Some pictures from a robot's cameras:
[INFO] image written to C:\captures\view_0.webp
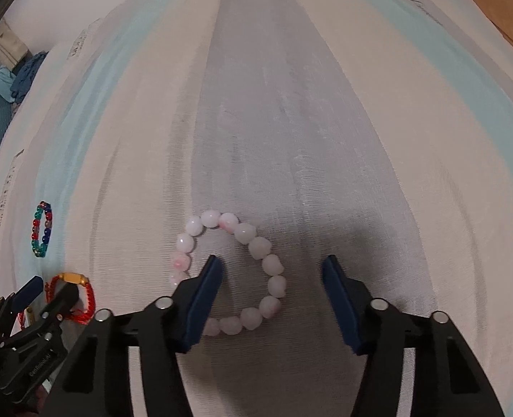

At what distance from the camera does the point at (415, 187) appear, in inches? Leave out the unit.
4.7

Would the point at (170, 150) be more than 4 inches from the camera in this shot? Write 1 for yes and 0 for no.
1

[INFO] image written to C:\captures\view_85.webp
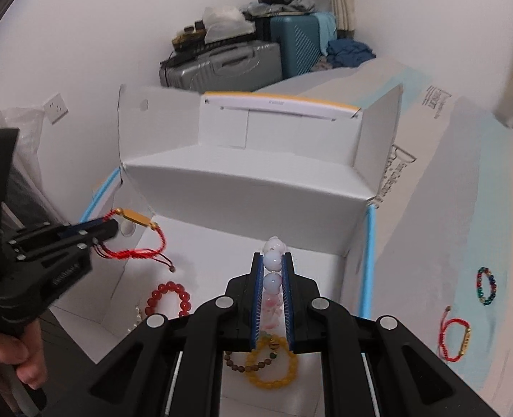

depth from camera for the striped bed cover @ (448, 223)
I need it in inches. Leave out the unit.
11.3

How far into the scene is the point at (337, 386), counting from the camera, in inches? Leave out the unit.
1.5

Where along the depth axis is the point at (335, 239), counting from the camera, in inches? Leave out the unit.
10.3

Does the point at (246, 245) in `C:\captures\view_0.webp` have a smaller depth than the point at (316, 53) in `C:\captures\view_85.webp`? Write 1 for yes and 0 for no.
1

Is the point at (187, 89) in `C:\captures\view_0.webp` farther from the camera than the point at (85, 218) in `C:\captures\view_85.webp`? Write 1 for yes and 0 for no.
0

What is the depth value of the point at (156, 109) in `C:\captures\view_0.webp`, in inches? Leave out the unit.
7.3

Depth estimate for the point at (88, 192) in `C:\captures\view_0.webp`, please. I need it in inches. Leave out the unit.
6.5

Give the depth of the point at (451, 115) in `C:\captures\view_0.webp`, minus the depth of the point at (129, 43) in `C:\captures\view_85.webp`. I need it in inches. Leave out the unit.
-16.6

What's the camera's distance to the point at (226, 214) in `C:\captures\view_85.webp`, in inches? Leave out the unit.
11.6

